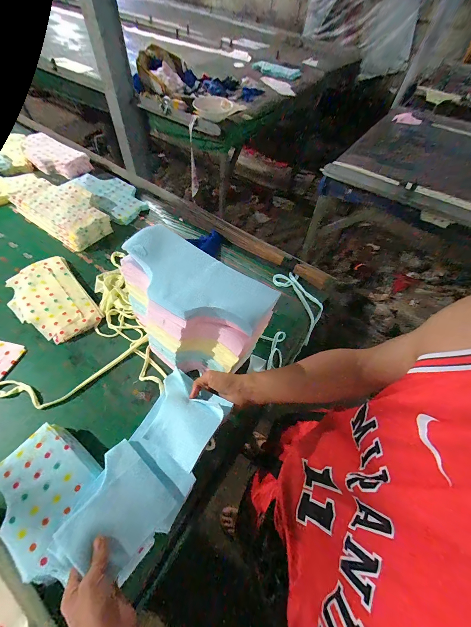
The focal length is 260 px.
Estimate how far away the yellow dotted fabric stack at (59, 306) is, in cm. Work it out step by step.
Opposite edges: (26, 266), (75, 336)
Real size ~ 23.4 cm
Apparent size = sqrt((75 - 26)**2 + (336 - 266)**2) = 85 px
Depth = focal length * real size / apparent size = 260 * 23.4 / 85 = 71.6 cm
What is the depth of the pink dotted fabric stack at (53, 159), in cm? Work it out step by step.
Opposite edges: (24, 139), (91, 171)
Real size ~ 30.2 cm
Apparent size = sqrt((91 - 24)**2 + (171 - 139)**2) = 74 px
Depth = focal length * real size / apparent size = 260 * 30.2 / 74 = 106.1 cm
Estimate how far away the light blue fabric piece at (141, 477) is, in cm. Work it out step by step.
Opposite edges: (191, 380), (62, 583)
Real size ~ 43.4 cm
Apparent size = sqrt((191 - 62)**2 + (583 - 380)**2) = 241 px
Depth = focal length * real size / apparent size = 260 * 43.4 / 241 = 46.8 cm
